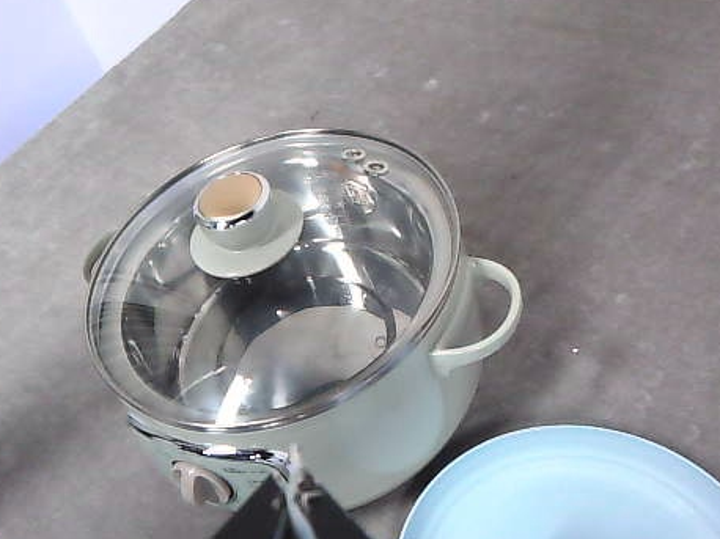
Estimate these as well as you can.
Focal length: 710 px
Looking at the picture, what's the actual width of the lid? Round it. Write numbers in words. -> Twenty-three centimetres.
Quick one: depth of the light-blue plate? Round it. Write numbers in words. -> Forty-three centimetres.
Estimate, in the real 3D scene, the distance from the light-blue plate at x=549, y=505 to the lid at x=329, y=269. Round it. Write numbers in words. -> Twenty-three centimetres.
